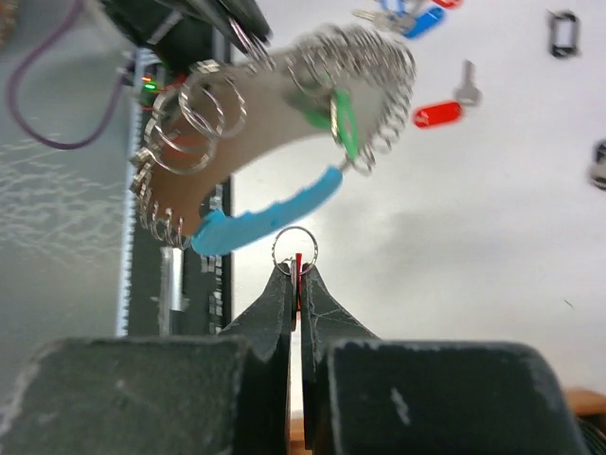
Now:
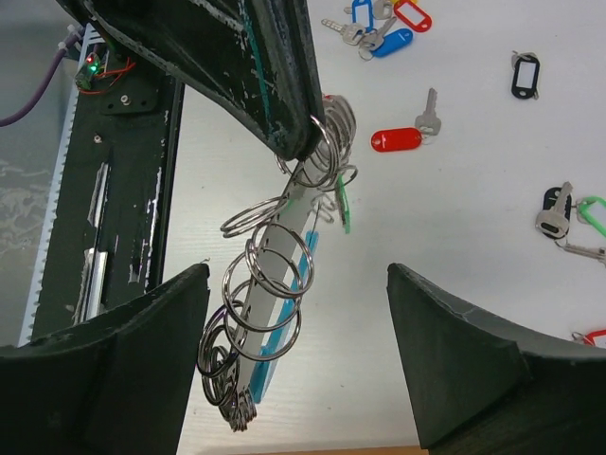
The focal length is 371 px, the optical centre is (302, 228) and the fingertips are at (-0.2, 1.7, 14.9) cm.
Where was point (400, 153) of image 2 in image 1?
[441, 126]
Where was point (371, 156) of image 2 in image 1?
[415, 134]
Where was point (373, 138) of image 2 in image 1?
[415, 116]
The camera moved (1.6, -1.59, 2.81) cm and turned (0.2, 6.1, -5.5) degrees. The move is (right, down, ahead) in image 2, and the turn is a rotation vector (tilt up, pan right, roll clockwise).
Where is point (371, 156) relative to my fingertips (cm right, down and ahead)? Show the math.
Same point in image 1: (415, 134)
Lens distortion: small
Corrected for the turn = (415, 134) rotated by (-0.2, -6.1, 5.5) degrees = (381, 147)
Disparity in x = 381 − 371 = 10 px
Pixels from centre = 381 − 302 = 79 px
Depth = (focal length × move right − pixels from centre × move ahead) ÷ disparity = (371 × 1.6 − 79 × 2.81) ÷ 10 = (593.6 − 221.99) ÷ 10 = 371.61 ÷ 10 = 37.2 cm
Right of the camera = (x − centre x) × depth ÷ focal length = (371 − 302) × 37.2 ÷ 371 = 6.9 cm
Down from the camera = (y − centre y) × depth ÷ focal length = (156 − 228) × 37.2 ÷ 371 = -7.2 cm
From the fingertips = (right, down, depth) − fingertips = (6.9, -7.2, 37.2) − (-0.2, 1.7, 14.9) = (7.1, -8.9, 22.3) cm
Is that point where the fingertips would close? no
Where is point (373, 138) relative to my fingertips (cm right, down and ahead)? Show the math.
Same point in image 1: (415, 116)
Lens distortion: small
Corrected for the turn = (415, 116) rotated by (-0.2, -6.1, 5.5) degrees = (383, 130)
Disparity in x = 383 − 373 = 10 px
Pixels from centre = 383 − 302 = 81 px
Depth = (focal length × move right − pixels from centre × move ahead) ÷ disparity = (371 × 1.6 − 81 × 2.81) ÷ 10 = (593.6 − 227.61) ÷ 10 = 365.99 ÷ 10 = 36.6 cm
Right of the camera = (x − centre x) × depth ÷ focal length = (373 − 302) × 36.6 ÷ 371 = 7.0 cm
Down from the camera = (y − centre y) × depth ÷ focal length = (138 − 228) × 36.6 ÷ 371 = -8.9 cm
From the fingertips = (right, down, depth) − fingertips = (7.0, -8.9, 36.6) − (-0.2, 1.7, 14.9) = (7.2, -10.6, 21.7) cm
Is that point where the fingertips would close? no
